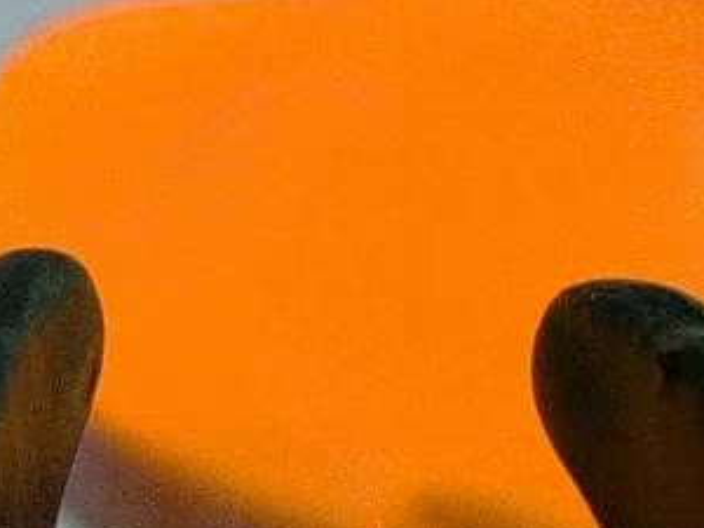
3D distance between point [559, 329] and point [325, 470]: 4 cm.
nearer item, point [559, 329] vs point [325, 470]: Point [559, 329].
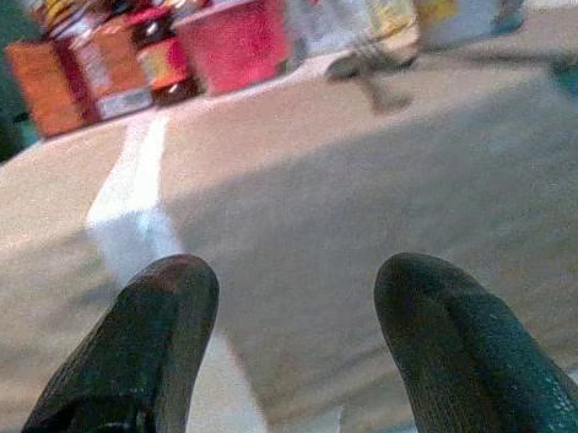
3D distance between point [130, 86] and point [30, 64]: 12 cm.
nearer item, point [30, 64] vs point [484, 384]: Point [484, 384].
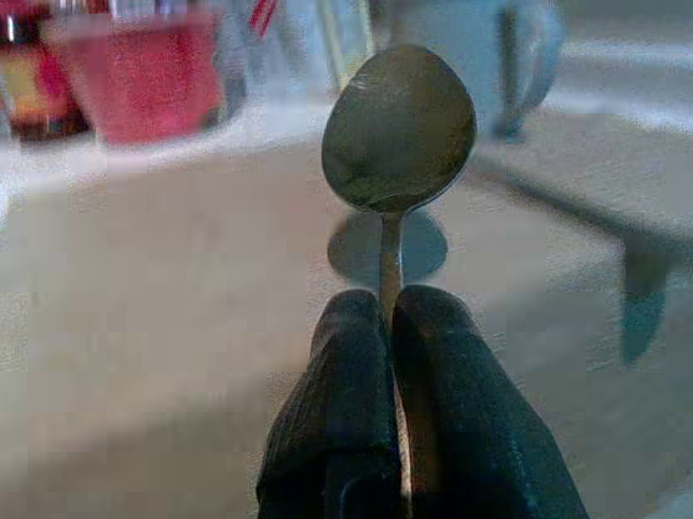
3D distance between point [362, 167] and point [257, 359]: 6 cm.
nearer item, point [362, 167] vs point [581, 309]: Point [362, 167].
